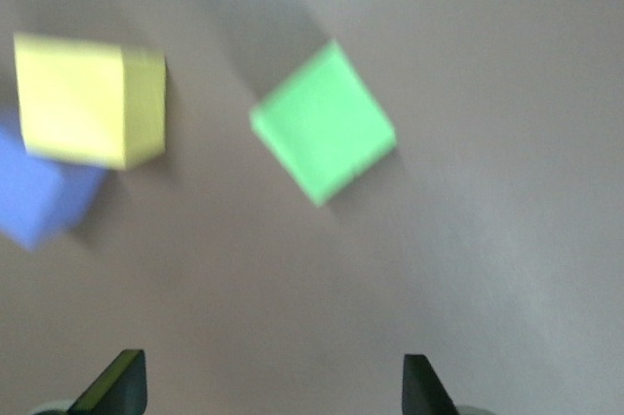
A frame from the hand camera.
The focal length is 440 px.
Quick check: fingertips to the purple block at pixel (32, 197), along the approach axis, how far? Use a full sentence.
Counting only the direction the gripper points, the purple block at pixel (32, 197) is ahead of the jaw tips by 10.8 cm.
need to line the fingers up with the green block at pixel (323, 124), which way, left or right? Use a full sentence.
Horizontally, the green block at pixel (323, 124) is offset from the gripper to the right.
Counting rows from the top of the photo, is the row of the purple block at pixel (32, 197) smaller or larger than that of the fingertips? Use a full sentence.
The row number is smaller for the purple block at pixel (32, 197).
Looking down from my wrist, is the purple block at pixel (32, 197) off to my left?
Yes.
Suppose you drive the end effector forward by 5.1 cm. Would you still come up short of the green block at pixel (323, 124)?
Yes.
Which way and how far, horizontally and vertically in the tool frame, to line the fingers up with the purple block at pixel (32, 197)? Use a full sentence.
It's 15.6 cm to the left and 6.1 cm up in the gripper's frame.
